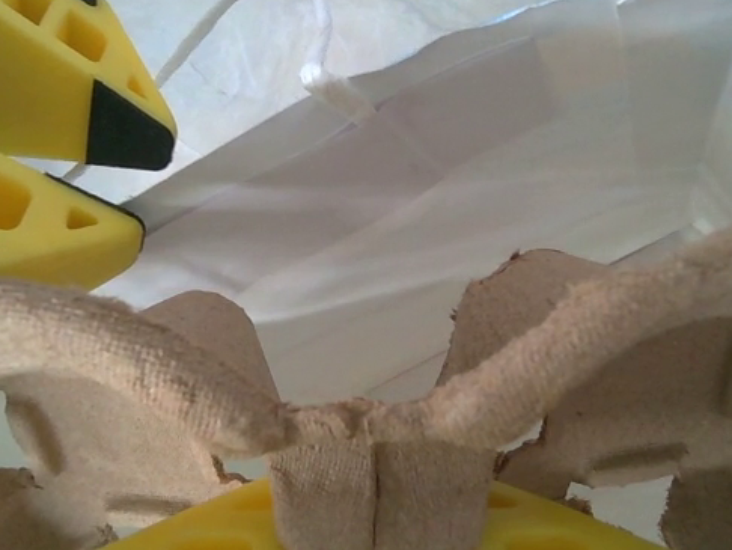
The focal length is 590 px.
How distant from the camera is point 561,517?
7.2cm

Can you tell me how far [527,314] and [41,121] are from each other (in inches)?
5.15

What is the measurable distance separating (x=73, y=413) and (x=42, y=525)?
0.091ft

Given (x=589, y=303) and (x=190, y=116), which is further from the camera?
(x=190, y=116)

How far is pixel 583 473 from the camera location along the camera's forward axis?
3.42 inches

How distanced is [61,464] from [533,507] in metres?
0.07

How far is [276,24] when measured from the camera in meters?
0.44

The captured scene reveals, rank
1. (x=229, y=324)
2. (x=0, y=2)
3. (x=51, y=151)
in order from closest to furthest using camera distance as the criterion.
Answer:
1. (x=229, y=324)
2. (x=0, y=2)
3. (x=51, y=151)

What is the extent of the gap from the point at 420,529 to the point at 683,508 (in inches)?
2.42

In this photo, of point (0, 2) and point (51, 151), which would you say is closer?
point (0, 2)

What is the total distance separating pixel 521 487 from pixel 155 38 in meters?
0.50

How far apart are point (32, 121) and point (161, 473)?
0.10 metres

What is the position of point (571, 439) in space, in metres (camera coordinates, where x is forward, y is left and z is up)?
(0.084, -0.029, -0.023)

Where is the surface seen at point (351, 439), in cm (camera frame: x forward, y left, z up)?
(5.7, 0.1, -1.6)

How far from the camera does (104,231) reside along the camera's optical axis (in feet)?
0.40

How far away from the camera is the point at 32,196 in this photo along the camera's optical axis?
0.369ft

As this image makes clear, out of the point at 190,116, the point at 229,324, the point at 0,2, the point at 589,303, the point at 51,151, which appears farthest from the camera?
the point at 190,116

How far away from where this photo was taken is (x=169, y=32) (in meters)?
0.48

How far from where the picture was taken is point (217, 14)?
18.20 inches

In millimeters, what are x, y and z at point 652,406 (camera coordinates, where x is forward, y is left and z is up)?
(85, -42, -19)

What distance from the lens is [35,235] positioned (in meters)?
0.11

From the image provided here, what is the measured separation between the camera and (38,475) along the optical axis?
3.60 inches

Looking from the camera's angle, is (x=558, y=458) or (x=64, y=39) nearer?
(x=558, y=458)
